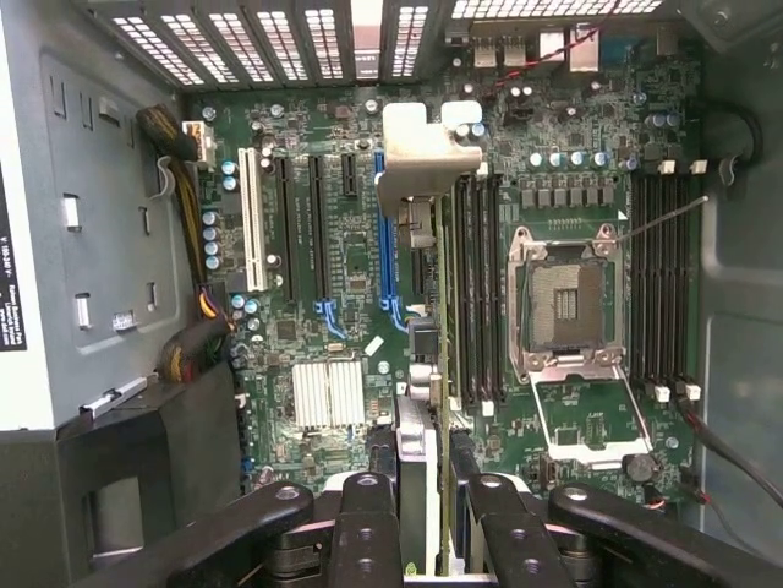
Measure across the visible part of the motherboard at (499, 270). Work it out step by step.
Real span ≈ 31.7 cm
Edges: (209, 267), (697, 273)
Span in pixels = √((697 − 209)² + (273 − 267)²) = 488 px
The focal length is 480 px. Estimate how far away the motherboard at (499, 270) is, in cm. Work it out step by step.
Distance = focal length × real span ÷ span in pixels = 480 × 31.7 ÷ 488 = 31.2 cm
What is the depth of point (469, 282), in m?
0.31
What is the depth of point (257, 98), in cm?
29.6
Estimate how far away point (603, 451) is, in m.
0.28
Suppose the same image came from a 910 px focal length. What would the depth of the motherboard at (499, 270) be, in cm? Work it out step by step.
Distance = focal length × real span ÷ span in pixels = 910 × 31.7 ÷ 488 = 59.1 cm
